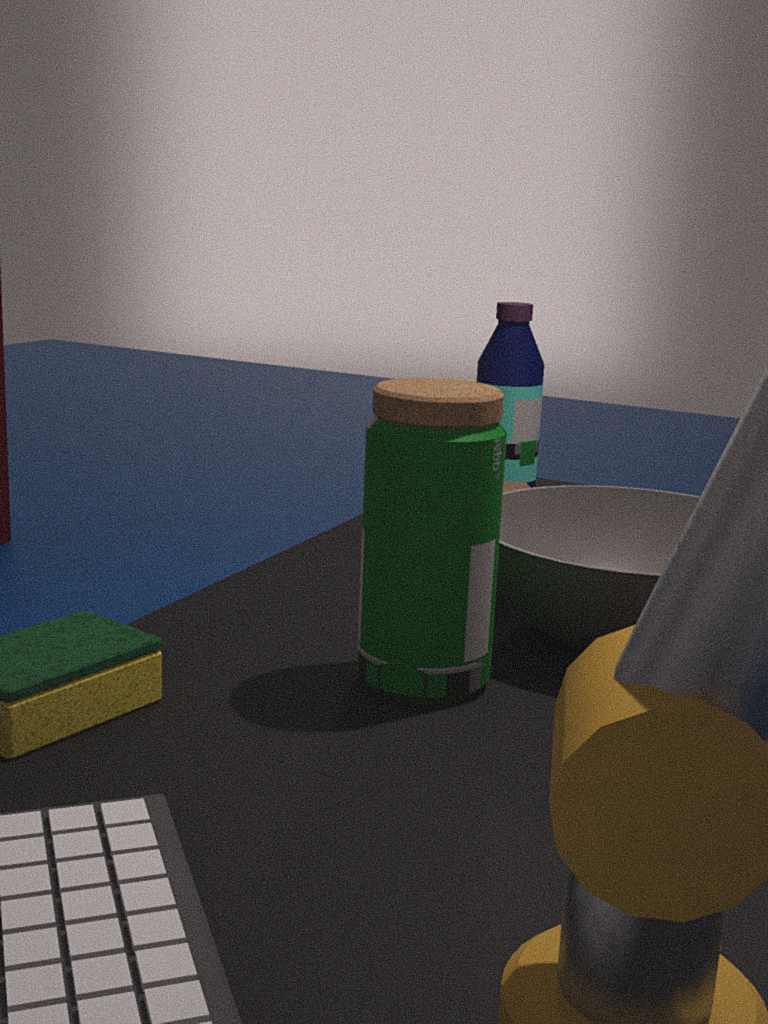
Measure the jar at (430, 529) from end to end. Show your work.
Real size ≈ 16.0 cm
Endpoints: (421, 702), (439, 378)
Size in pixels = √((439 − 421)² + (702 − 378)²) = 324 px
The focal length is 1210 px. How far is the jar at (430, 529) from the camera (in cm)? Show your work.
Distance = focal length × real size ÷ size in pixels = 1210 × 16.0 ÷ 324 = 59.8 cm
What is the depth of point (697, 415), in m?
5.228
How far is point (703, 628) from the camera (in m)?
0.287
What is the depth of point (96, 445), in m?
4.120
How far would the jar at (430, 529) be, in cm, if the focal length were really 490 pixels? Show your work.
Distance = focal length × real size ÷ size in pixels = 490 × 16.0 ÷ 324 = 24.2 cm
